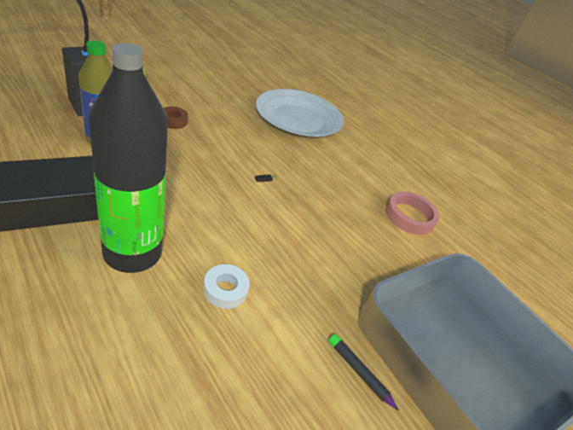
Q1. How far from the camera would you say the plate at (299, 113) is? Give it in centimetres.
A1. Approximately 105.2 cm

Q2. Can you tell how far the bin at (475, 351) is from the camera? Give it in centimetres.
A2. Approximately 64.0 cm

Q3. 30 cm: is the surface at (35, 255) farther than that from the camera? Yes or no?
A3. Yes

Q4. Which one is closer to the lens, the surface at (550, 351) or the surface at (308, 99), in this image?
A4. The surface at (550, 351)

Q5. What's the depth of the surface at (534, 336) in this frame? Give it in centimetres.
A5. Approximately 64.2 cm

Q6. For this image, determine the depth of the surface at (161, 271). Give it in centimetres.
A6. Approximately 61.3 cm

